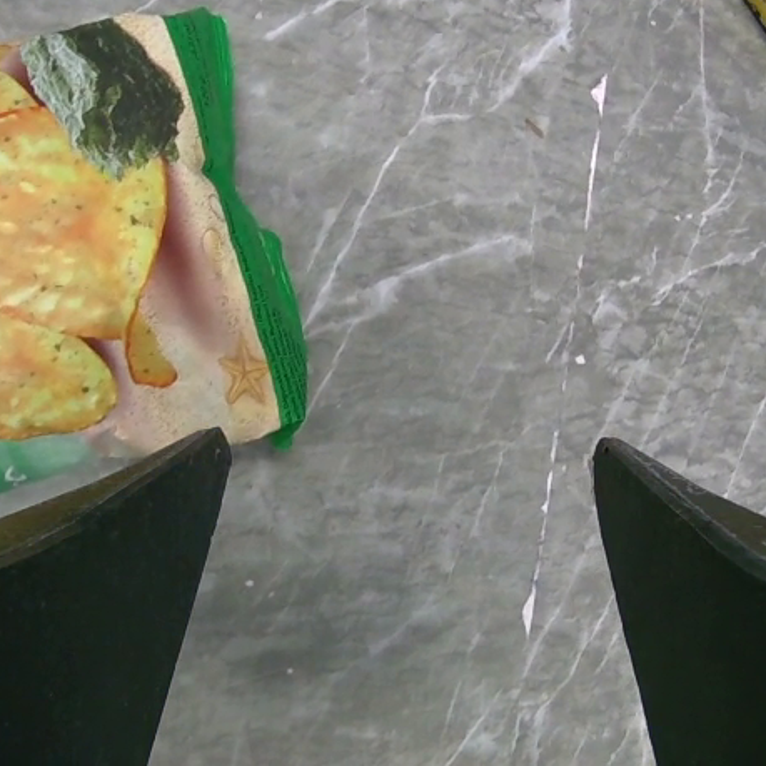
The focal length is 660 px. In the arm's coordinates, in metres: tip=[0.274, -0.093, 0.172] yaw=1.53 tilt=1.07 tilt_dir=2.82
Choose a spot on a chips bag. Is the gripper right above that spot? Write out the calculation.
Chips bag: at (99, 307)
Spot straight below the gripper: (284, 445)
Offset right in the picture ≈ -0.066 m
Offset up in the picture ≈ 0.038 m
Picture right, in the arm's axes = (cos(yaw), sin(yaw)) = (cos(1.53), sin(1.53)) = (0.041, 0.999)
Picture up, in the arm's axes = (-sin(yaw), cos(yaw)) = (-0.999, 0.041)
Move = offset right · picture right + offset up · picture up = -0.066 · (0.041, 0.999) + 0.038 · (-0.999, 0.041) = (-0.041, -0.064) m
Goal = tip + move = (0.274, -0.093) + (-0.041, -0.064) = (0.233, -0.157) m
Distance to move = √((-0.041)² + (-0.064)²) = 0.076 m
Lined up (within 0.02 m)? 0.076 ≥ 0.02, so no
